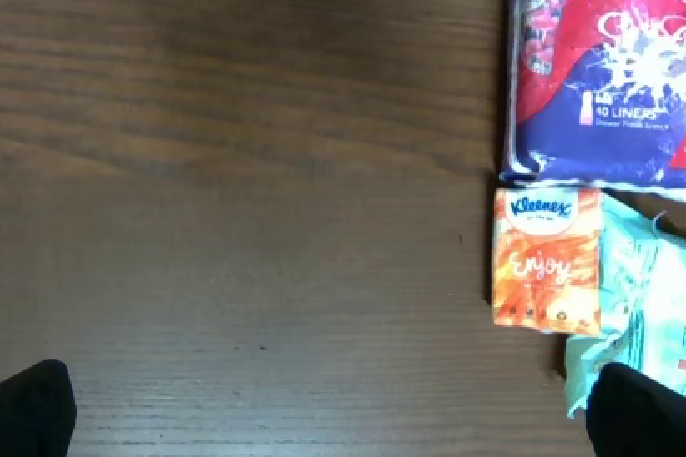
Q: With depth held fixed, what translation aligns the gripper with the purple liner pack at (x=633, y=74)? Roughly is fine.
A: Roughly 150 millimeters to the right and 12 millimeters up.
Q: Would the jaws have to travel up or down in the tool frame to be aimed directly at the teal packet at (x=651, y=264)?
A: For pointing at the teal packet at (x=651, y=264), the required vertical shift in the end effector's frame is down.
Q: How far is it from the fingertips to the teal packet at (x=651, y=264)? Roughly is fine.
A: 257 millimeters away.
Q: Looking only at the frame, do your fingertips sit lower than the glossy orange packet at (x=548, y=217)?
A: Yes.
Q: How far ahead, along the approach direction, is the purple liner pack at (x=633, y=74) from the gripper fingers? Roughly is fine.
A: It's 195 millimeters.
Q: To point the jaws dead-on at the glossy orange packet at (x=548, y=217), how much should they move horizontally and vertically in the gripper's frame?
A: The alignment correction needed for the glossy orange packet at (x=548, y=217) in the end effector's frame is 114 millimeters to the right and 59 millimeters down.
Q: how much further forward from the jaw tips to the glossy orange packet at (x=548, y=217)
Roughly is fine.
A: The glossy orange packet at (x=548, y=217): 178 millimeters.
